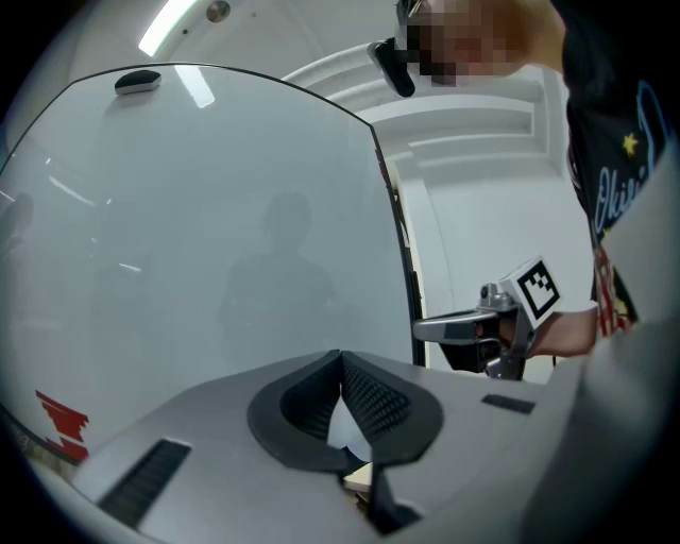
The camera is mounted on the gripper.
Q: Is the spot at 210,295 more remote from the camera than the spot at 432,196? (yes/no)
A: No.
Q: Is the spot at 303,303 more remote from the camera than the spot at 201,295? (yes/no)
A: Yes.
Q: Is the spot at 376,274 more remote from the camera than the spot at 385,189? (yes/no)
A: No.
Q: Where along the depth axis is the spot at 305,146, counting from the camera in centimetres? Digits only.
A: 28.4
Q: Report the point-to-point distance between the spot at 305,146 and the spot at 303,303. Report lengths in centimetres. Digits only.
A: 31.7
